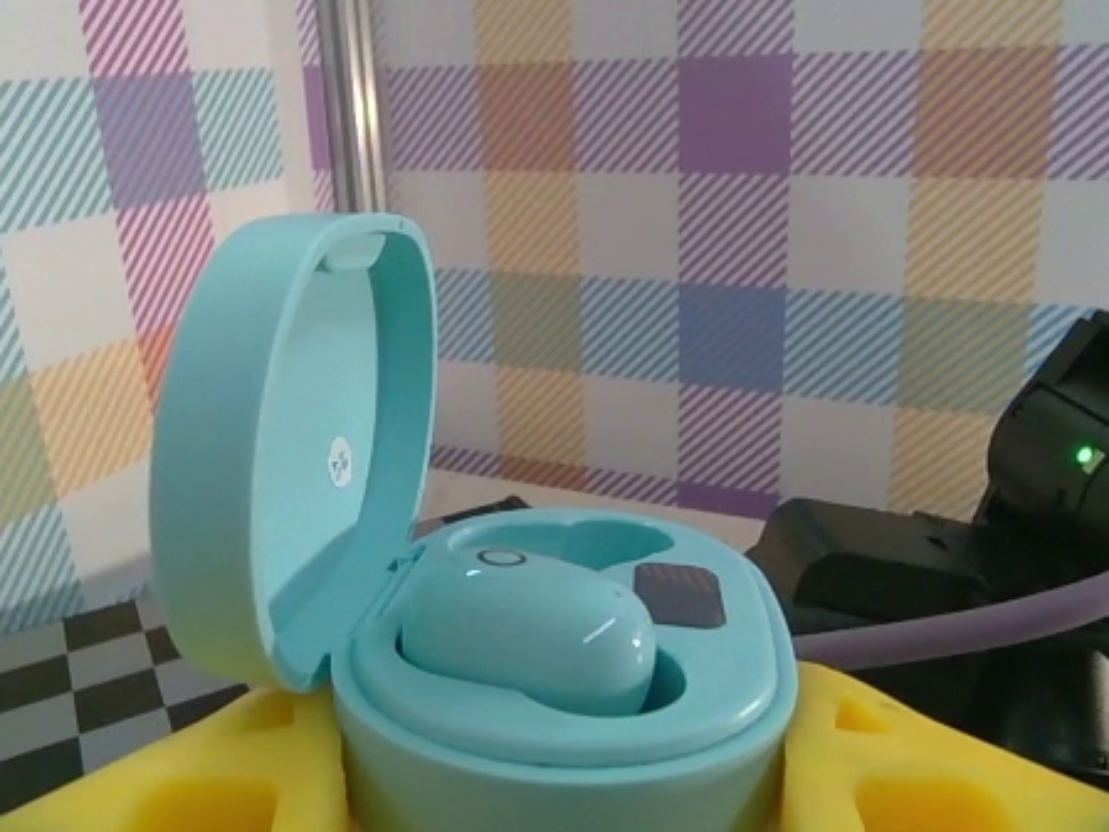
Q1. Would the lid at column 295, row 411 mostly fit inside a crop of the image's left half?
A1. yes

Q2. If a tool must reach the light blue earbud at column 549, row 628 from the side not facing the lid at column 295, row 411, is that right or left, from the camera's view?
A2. right

